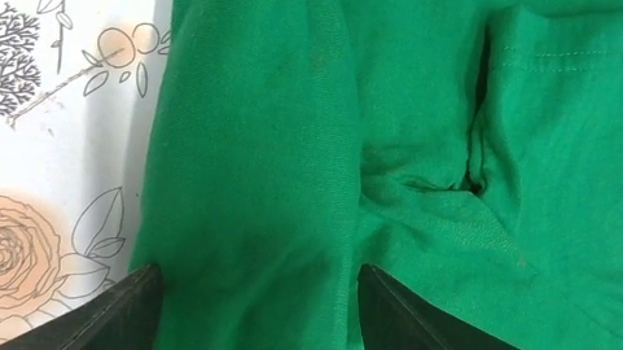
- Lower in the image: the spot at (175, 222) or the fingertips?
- The fingertips.
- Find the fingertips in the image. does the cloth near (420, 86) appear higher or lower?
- Higher.
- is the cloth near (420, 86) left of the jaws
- No.
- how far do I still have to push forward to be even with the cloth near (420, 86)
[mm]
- Approximately 77 millimetres.
